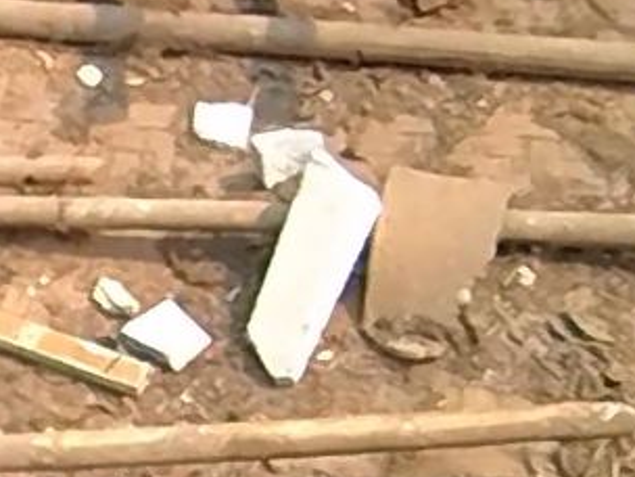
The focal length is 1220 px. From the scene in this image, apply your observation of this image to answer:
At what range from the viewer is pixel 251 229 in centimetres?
153.6

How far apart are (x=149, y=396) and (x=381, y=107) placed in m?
0.55

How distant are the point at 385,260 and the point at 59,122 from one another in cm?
54.2

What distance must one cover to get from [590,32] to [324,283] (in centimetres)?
67.0

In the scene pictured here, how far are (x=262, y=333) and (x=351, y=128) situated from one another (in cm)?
39.3

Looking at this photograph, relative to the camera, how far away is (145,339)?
1.46 metres

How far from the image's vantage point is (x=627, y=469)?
4.325ft

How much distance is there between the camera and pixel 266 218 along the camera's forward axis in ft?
4.99

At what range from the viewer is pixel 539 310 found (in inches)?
57.52

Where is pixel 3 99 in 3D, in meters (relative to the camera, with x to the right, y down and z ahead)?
(-0.445, -0.197, 1.730)

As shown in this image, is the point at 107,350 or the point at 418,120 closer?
the point at 107,350

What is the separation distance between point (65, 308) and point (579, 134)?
73.8cm

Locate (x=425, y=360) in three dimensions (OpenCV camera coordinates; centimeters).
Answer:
(12.6, 14.3, 142.7)

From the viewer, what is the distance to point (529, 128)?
5.491 ft

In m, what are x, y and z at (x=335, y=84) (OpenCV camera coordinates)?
(0.025, -0.218, 1.741)

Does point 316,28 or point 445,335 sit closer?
point 445,335

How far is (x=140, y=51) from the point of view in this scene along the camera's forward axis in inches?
70.01

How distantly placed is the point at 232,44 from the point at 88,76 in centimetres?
21.3

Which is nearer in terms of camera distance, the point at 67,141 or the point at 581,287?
the point at 581,287

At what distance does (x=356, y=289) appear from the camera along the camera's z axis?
146.9 centimetres

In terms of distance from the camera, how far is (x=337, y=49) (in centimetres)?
176.2
